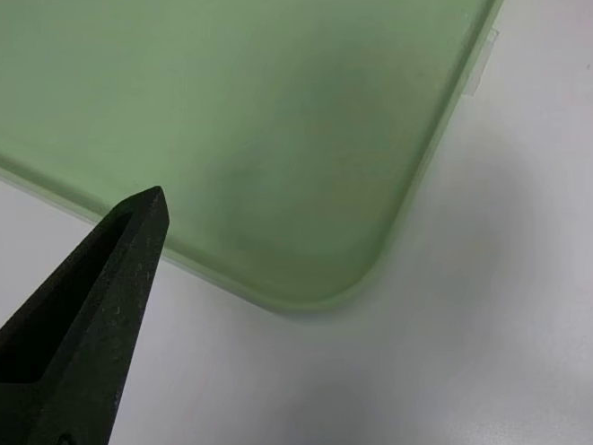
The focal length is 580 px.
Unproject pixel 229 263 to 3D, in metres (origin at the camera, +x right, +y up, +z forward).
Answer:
(-0.027, -0.016, 0.236)

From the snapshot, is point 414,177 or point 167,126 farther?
point 167,126

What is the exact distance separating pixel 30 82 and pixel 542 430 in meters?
0.256

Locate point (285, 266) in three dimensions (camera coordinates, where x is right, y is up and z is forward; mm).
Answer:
(-4, -18, 232)

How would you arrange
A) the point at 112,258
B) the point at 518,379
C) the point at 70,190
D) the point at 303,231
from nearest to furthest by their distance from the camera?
the point at 112,258, the point at 518,379, the point at 303,231, the point at 70,190

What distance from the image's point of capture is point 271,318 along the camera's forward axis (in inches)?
9.05

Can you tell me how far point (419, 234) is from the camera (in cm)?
22.6

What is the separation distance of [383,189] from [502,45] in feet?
0.255

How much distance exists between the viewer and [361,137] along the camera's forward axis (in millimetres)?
236

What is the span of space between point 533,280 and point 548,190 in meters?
0.036

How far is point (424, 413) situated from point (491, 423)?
0.024 meters

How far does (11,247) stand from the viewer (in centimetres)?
25.5

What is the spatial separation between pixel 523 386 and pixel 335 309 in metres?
0.076

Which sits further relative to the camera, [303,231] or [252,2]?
[252,2]

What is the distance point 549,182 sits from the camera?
0.221 metres

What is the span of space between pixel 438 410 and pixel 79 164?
178 mm

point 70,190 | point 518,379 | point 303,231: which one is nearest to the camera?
point 518,379

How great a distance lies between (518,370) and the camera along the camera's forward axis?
0.690 ft

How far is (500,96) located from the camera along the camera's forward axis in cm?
23.0

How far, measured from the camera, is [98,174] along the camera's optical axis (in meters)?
0.253

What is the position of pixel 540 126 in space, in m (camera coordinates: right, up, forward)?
(0.097, 0.038, 0.225)

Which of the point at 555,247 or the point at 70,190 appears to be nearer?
the point at 555,247

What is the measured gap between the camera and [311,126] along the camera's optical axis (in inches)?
9.46
